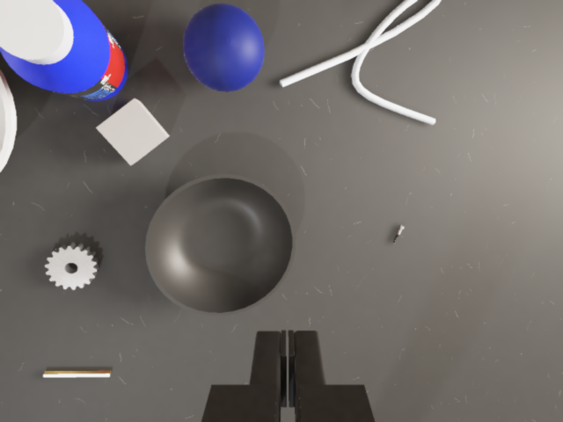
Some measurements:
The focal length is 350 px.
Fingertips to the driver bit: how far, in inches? 10.0 inches
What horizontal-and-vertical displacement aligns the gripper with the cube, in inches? left 4.2 inches, up 3.1 inches
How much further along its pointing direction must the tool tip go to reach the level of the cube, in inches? 5.1 inches
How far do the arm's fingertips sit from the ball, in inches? 7.3 inches
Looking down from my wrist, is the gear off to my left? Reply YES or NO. YES
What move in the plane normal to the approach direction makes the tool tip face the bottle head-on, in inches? left 4.1 inches, up 4.7 inches
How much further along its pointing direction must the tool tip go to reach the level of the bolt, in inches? 8.5 inches
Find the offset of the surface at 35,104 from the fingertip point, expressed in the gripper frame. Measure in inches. left 7.1 inches, up 3.8 inches, forward 5.7 inches
